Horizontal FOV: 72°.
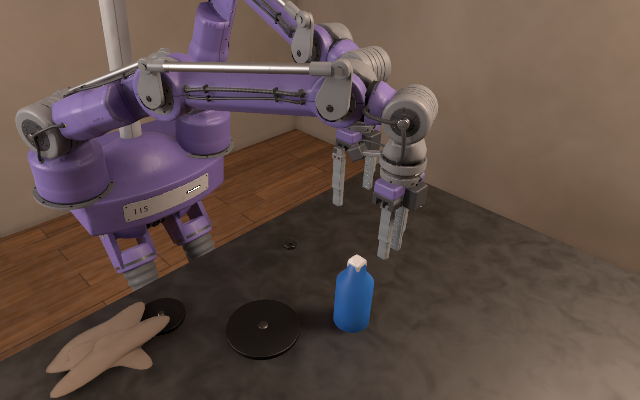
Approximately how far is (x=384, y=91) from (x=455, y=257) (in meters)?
0.568

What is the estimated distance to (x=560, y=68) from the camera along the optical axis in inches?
78.63

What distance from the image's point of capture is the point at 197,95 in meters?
0.708

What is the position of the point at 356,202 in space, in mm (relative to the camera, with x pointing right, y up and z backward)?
(101, -7, -1230)

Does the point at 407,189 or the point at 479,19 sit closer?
the point at 407,189

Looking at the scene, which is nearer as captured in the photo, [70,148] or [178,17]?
[70,148]

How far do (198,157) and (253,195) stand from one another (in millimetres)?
1400

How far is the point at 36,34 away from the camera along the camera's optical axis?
1946 mm

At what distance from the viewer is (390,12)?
2485 mm

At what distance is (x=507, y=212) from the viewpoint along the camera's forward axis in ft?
8.018

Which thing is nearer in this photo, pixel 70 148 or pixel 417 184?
pixel 417 184

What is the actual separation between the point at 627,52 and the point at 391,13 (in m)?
1.175

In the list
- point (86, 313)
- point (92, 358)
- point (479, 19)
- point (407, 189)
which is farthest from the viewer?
point (479, 19)

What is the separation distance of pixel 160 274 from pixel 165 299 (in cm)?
119.3

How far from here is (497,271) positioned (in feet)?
3.307

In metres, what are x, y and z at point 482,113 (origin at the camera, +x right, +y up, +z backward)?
(0.854, 0.455, -2.331)

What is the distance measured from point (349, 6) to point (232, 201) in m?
1.357

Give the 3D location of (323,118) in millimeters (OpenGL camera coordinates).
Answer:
(5, 113, -616)

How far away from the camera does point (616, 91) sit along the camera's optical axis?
1.882 metres

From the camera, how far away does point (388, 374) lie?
2.525 ft

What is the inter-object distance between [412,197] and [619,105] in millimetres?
1730

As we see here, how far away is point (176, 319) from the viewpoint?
0.844m

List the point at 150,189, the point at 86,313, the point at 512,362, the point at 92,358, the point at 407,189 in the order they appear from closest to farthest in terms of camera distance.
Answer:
the point at 407,189 < the point at 92,358 < the point at 512,362 < the point at 150,189 < the point at 86,313
